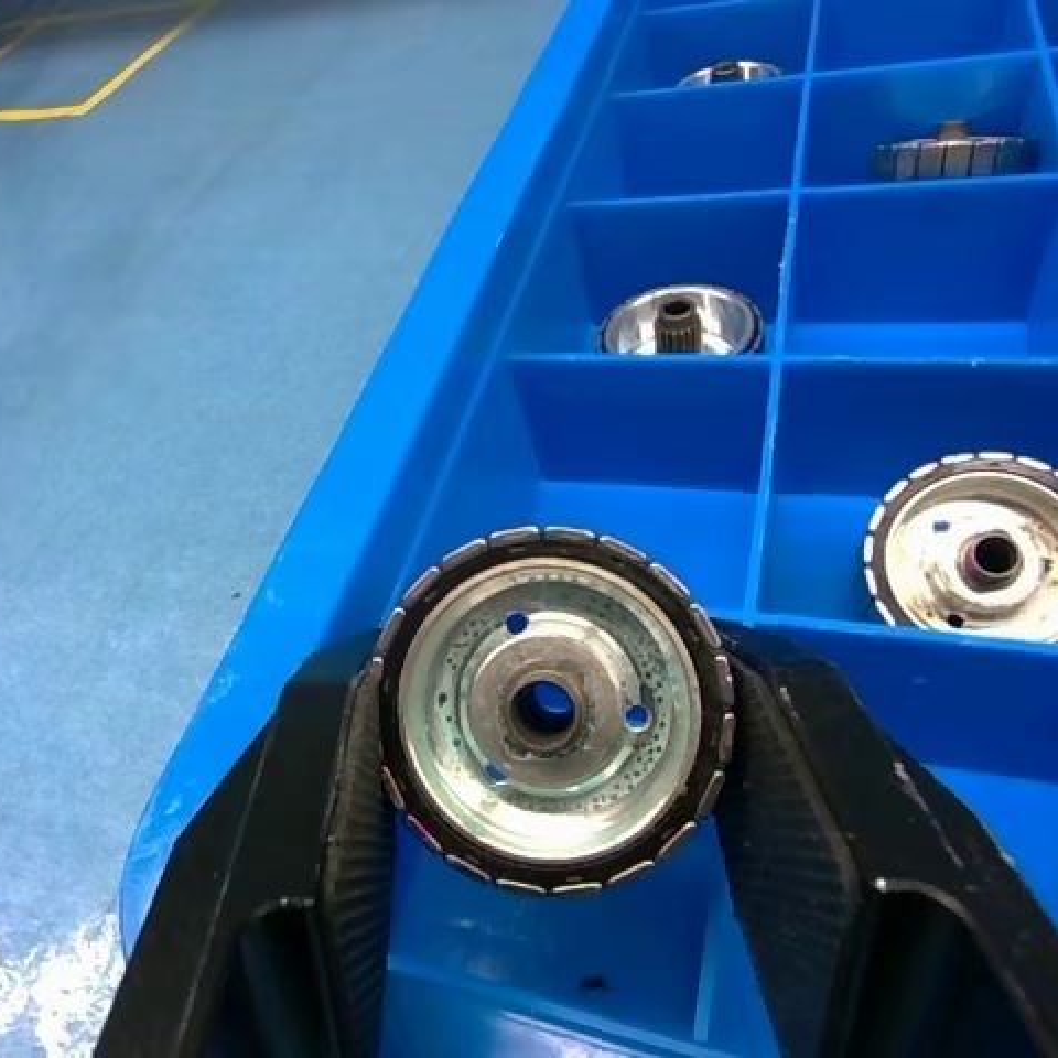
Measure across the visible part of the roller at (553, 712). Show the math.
True span ≈ 3.7 cm
Edge pixels: (553, 530), (553, 893)
Span in pixels = 893 - 530 = 363 px
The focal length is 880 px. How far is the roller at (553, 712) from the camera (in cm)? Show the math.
Distance = focal length × true span / span in pixels = 880 × 3.7 / 363 = 9.0 cm
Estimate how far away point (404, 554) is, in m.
0.138
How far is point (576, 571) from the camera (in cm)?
9.4
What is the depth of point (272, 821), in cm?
7.0
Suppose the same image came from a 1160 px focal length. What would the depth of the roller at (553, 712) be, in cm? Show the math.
Distance = focal length × true span / span in pixels = 1160 × 3.7 / 363 = 11.8 cm
